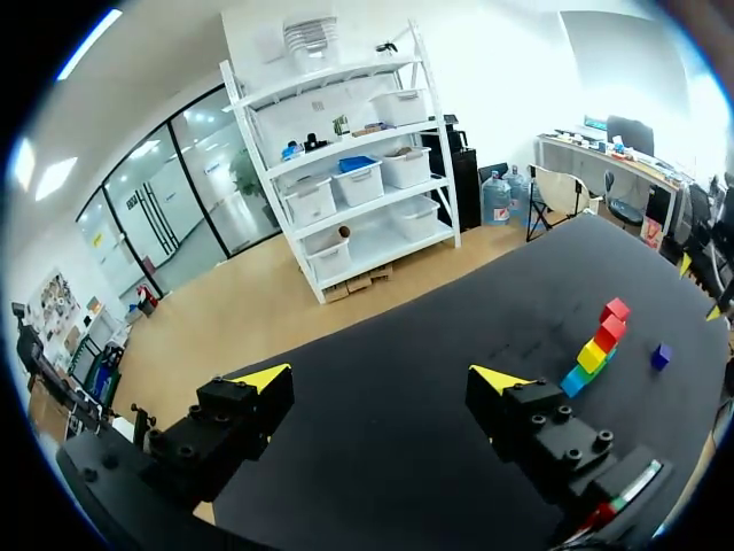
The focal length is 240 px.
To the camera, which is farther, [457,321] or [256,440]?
[457,321]

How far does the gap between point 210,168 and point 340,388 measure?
294.4cm

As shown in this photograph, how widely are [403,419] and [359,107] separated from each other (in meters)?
1.841

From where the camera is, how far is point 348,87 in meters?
1.302

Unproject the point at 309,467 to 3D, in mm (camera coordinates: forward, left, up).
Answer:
(253, 97, -261)

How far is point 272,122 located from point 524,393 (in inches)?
72.12

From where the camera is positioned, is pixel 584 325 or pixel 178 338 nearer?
pixel 584 325

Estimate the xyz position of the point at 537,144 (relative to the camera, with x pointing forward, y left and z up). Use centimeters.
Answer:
(190.5, -173.8, 149.4)

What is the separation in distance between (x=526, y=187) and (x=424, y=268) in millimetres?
1098

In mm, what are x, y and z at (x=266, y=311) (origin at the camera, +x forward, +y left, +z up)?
(1711, 860, -238)

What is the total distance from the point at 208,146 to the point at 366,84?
6.372 feet

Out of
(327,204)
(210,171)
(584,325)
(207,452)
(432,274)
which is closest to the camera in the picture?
(207,452)

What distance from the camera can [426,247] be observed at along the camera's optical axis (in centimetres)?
186.4

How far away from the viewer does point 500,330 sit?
1.183 feet

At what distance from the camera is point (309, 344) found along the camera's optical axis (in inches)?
17.28

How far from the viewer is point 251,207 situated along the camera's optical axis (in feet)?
8.391

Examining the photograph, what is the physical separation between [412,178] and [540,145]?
1731 mm

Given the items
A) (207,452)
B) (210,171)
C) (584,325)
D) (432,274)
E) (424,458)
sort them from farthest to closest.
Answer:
1. (210,171)
2. (432,274)
3. (584,325)
4. (424,458)
5. (207,452)

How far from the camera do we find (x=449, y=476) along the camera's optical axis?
0.212 meters

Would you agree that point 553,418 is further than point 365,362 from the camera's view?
No

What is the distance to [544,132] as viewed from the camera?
73.13 inches

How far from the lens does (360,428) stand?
29.3 cm

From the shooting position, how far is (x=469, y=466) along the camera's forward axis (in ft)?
0.705
